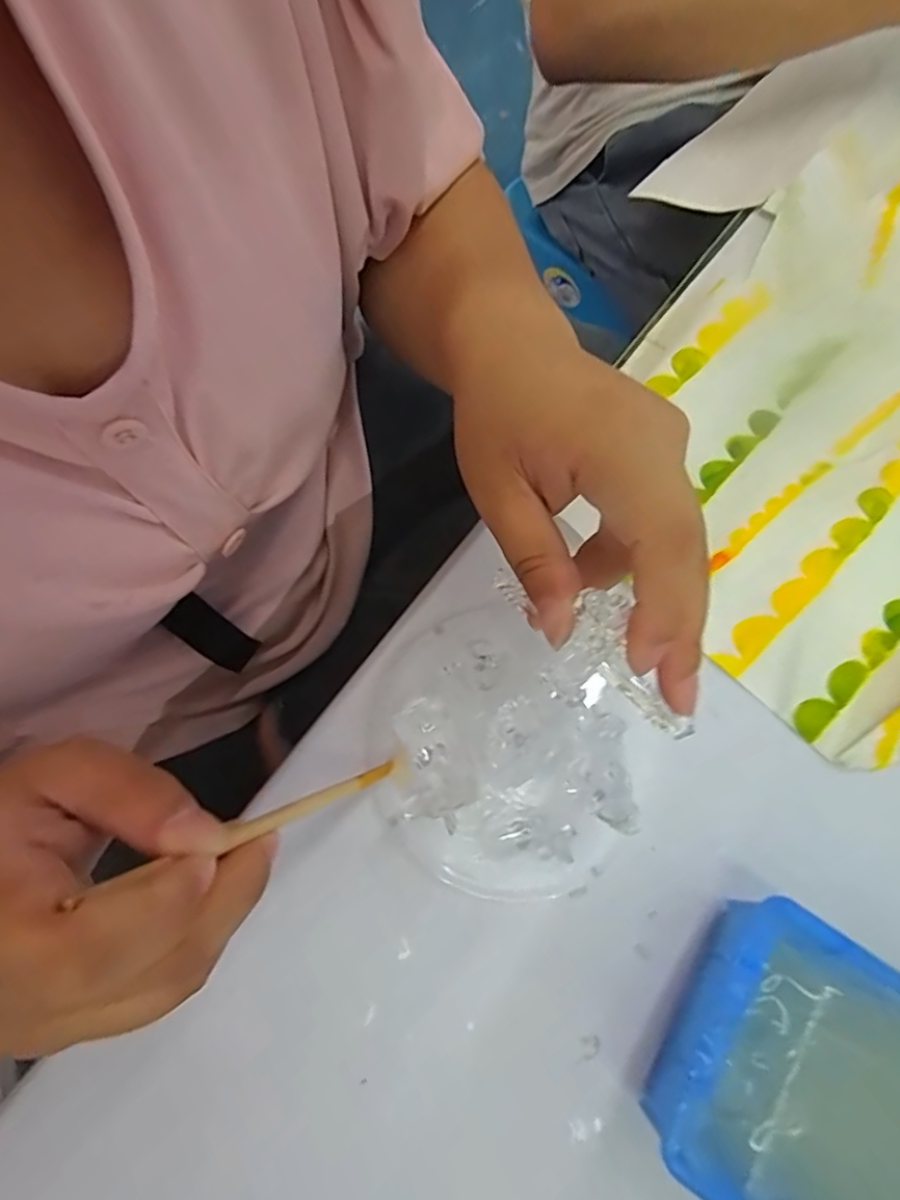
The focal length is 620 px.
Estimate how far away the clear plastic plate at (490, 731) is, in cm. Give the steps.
Endpoints: (504, 599), (504, 899)
True span ≈ 13.7 cm
Apparent span = 899 - 599 = 300 px
Depth = focal length * true span / apparent span = 620 * 13.7 / 300 = 28.3 cm
